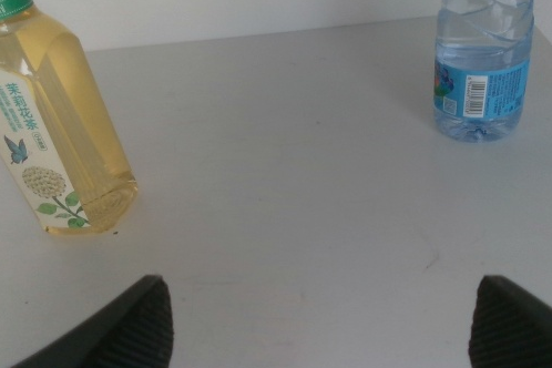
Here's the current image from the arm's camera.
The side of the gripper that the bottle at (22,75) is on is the left.
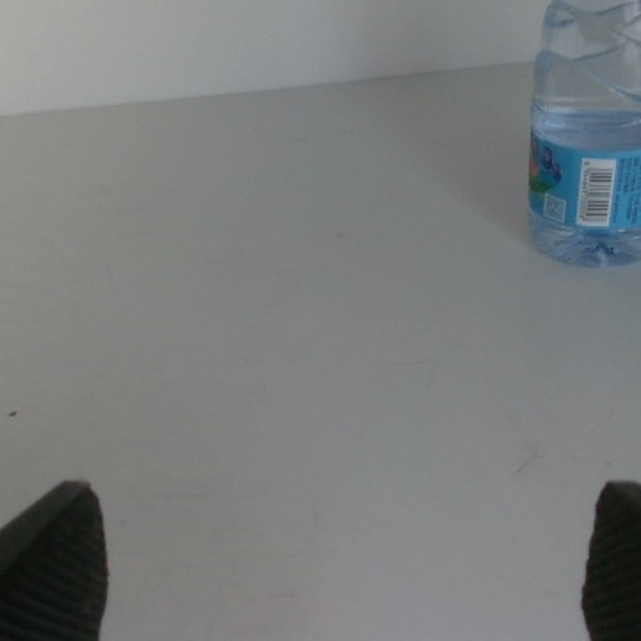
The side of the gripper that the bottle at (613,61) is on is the right.
